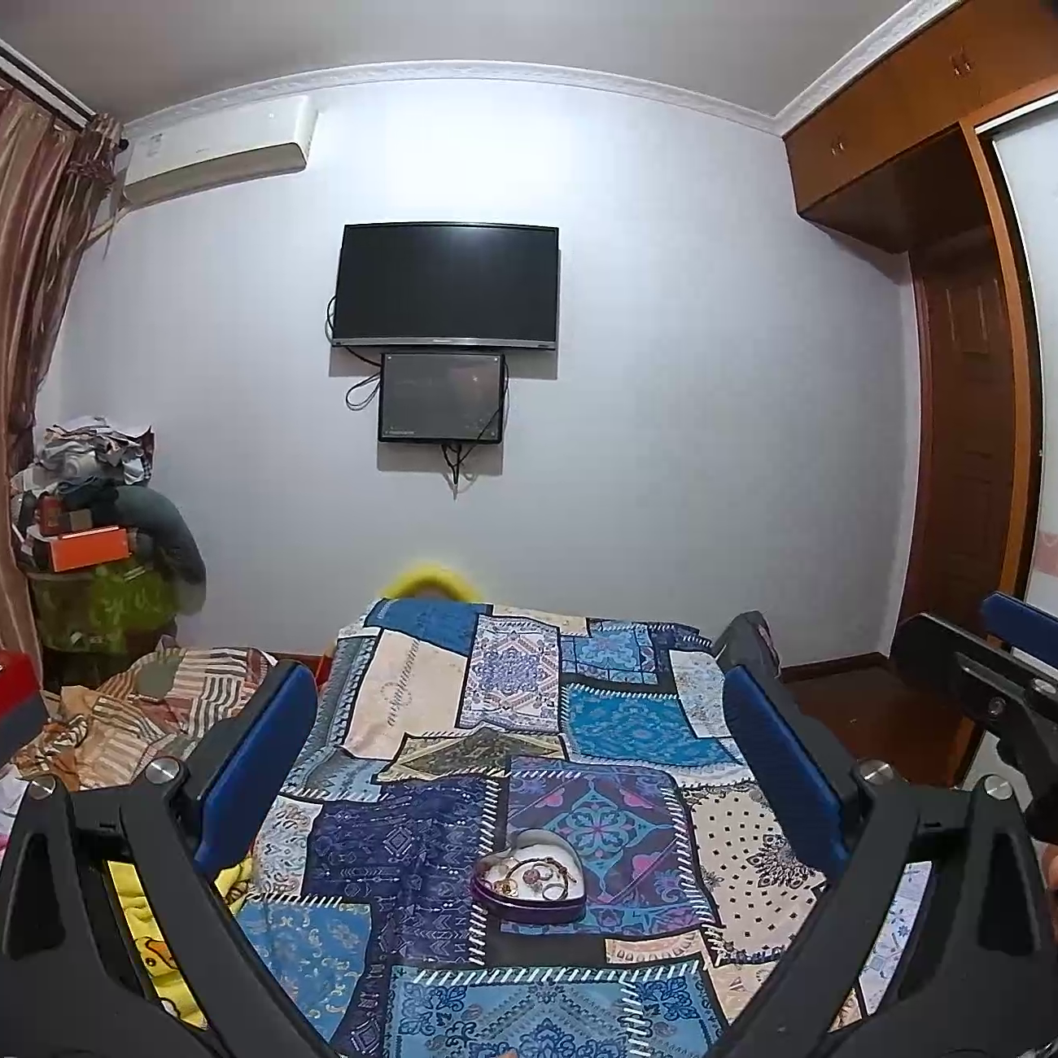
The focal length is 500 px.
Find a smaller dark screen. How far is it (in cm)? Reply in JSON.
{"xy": [442, 397], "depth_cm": 152.2}
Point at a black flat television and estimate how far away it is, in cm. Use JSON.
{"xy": [448, 286], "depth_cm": 147.1}
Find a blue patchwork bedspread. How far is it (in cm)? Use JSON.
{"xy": [601, 717], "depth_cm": 80.3}
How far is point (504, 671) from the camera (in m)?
0.887
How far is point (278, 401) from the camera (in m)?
1.541
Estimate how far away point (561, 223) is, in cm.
153.7
